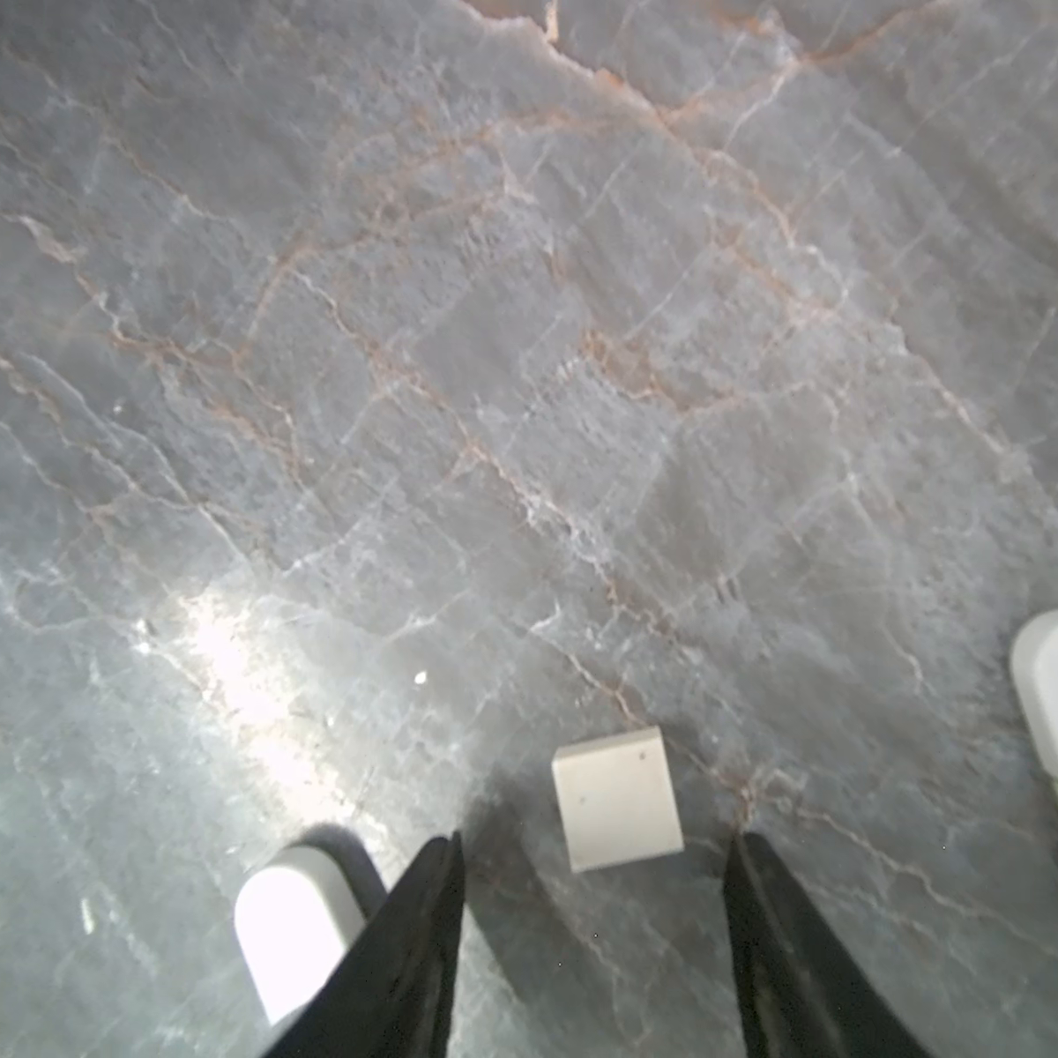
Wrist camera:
Question: How broad is the square white cap seen at (607, 773) in centimeters? A rough figure will do. Format: JSON
Answer: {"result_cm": 2}

